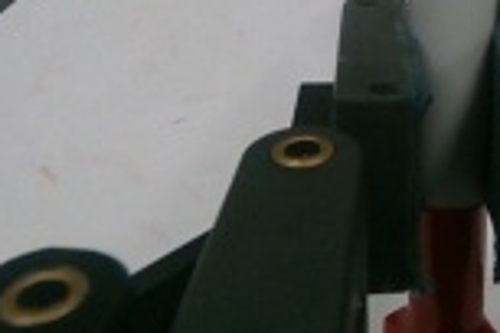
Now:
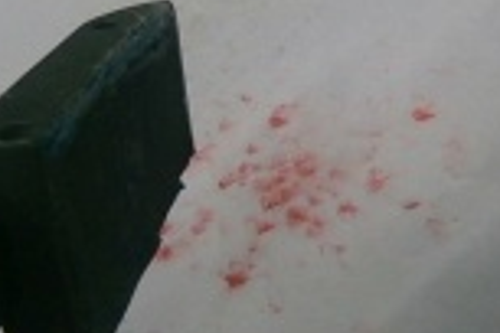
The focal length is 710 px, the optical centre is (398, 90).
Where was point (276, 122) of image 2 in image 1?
out of view
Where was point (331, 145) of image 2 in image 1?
out of view
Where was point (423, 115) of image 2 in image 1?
out of view
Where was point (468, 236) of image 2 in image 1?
out of view
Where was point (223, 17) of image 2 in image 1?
out of view
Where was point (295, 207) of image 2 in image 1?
out of view
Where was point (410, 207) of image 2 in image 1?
out of view
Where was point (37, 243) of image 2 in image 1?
on the gripper
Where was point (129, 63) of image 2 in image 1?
on the gripper
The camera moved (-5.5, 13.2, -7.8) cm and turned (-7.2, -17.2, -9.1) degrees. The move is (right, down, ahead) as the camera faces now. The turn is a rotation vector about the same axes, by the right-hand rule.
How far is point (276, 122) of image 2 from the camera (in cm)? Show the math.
In image 1: out of view, so can't triangulate
Depth: about 15.7 cm
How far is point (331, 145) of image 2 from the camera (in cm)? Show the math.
In image 1: out of view, so can't triangulate
Depth: about 15.1 cm
